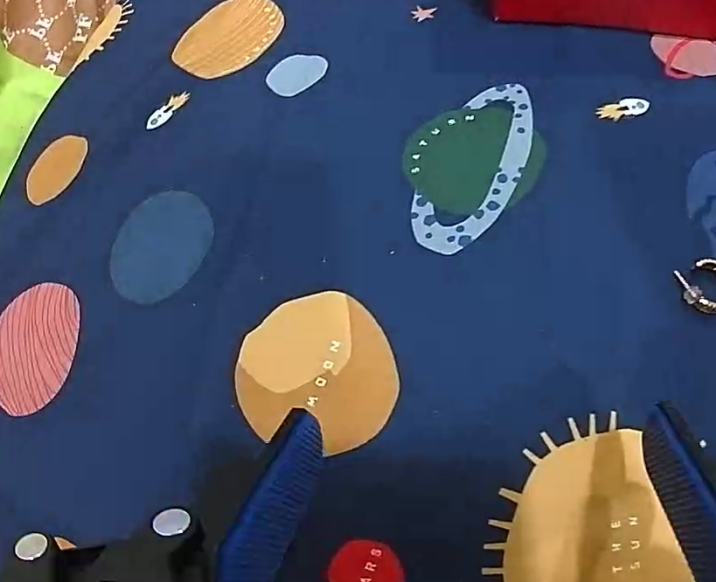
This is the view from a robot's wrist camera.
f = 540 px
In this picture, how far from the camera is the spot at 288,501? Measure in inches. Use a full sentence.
The distance between the lens and the spot at 288,501 is 4.0 in.
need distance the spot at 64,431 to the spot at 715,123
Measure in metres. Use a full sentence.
The 3D distance between the spot at 64,431 and the spot at 715,123 comes to 0.253 m.
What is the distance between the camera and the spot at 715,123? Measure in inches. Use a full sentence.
The estimated depth of the spot at 715,123 from the camera is 6.4 in.
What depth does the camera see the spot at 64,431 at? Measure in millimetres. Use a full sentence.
The distance from the camera to the spot at 64,431 is 151 mm.
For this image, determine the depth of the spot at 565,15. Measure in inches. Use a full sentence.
Along the camera's viewing axis, the spot at 565,15 is 7.3 in out.
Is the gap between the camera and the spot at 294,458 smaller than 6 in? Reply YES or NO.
YES.
